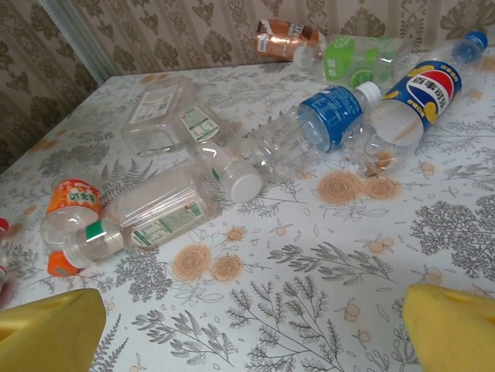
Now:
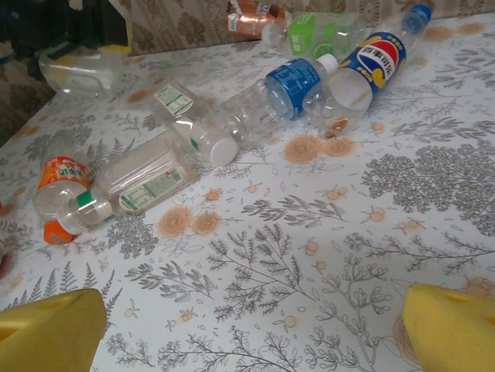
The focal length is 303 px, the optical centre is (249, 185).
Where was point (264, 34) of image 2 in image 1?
[295, 56]
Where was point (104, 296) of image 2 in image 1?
[106, 346]
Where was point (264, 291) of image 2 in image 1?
[295, 362]
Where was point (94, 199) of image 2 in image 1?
[104, 231]
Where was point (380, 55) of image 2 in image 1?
[433, 87]
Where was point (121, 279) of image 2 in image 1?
[127, 326]
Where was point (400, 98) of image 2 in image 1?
[452, 134]
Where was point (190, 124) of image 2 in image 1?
[214, 151]
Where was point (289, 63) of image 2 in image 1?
[327, 91]
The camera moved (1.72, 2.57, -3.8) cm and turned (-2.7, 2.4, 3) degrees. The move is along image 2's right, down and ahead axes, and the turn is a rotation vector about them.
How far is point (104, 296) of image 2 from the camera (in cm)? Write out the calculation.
Same point in image 1: (106, 346)
Lens distortion: small
Corrected for the turn = (106, 346) rotated by (2.7, -2.4, -3) degrees = (102, 339)
Shift in y = 339 − 296 = 43 px
Pixels from centre = 339 − 185 = 154 px
Depth = (focal length × move down − pixels from centre × move ahead) ÷ shift = (303 × 2.57 − 154 × (-3.8)) ÷ 43 = (778.71 − (-585.2)) ÷ 43 = 1363.91 ÷ 43 = 31.7 cm
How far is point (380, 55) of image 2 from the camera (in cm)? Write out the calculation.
Same point in image 1: (433, 87)
Lens distortion: small
Corrected for the turn = (433, 87) rotated by (2.7, -2.4, -3) degrees = (413, 64)
Shift in x = 413 − 380 = 33 px
Pixels from centre = 413 − 249 = 164 px
Depth = (focal length × move right − pixels from centre × move ahead) ÷ shift = (303 × 1.72 − 164 × (-3.8)) ÷ 33 = (521.16 − (-623.2)) ÷ 33 = 1144.36 ÷ 33 = 34.7 cm
